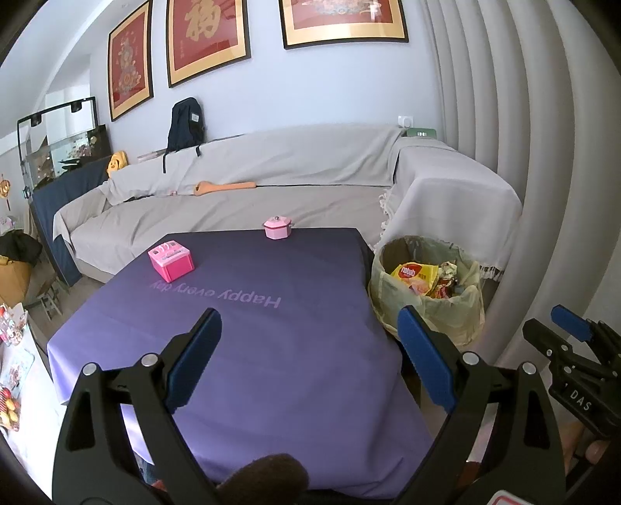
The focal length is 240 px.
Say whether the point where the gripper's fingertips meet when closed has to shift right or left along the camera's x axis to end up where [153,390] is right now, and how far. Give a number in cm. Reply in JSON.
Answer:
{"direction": "left", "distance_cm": 4.6}

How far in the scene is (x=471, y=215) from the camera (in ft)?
1.494

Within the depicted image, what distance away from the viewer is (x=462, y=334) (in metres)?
0.327

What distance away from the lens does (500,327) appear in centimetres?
46.6

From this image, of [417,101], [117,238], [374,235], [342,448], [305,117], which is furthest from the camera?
[305,117]

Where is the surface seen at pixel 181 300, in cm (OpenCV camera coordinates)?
(-22.5, 9.4, 37.5)

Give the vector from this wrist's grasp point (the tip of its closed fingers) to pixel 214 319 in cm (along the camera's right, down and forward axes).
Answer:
(-4.2, -0.3, -3.3)

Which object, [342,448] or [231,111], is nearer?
[342,448]

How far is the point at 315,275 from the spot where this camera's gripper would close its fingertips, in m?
0.292

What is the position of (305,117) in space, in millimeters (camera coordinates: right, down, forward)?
(-14, -750, 1230)

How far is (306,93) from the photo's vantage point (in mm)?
1158

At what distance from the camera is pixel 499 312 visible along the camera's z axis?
0.466m

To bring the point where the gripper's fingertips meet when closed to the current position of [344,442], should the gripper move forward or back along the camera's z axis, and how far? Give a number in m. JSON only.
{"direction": "forward", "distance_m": 0.034}

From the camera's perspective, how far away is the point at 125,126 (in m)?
1.496

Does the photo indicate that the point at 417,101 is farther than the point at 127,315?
Yes

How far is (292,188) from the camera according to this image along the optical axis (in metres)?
1.067

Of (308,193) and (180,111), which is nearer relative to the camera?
(308,193)

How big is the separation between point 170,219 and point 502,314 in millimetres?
1284

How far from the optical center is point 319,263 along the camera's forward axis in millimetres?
458

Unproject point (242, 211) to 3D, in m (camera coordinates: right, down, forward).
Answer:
(-0.244, -0.134, 0.861)

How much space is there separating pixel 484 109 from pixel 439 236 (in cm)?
45.1

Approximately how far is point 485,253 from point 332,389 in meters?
0.511

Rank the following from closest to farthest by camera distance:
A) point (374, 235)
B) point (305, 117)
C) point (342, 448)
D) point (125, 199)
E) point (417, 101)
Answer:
point (342, 448) → point (374, 235) → point (417, 101) → point (305, 117) → point (125, 199)

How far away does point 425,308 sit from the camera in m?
0.335

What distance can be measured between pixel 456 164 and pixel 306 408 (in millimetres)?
647

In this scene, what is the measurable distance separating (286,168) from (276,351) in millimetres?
1012

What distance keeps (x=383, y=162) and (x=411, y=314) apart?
3.448 feet
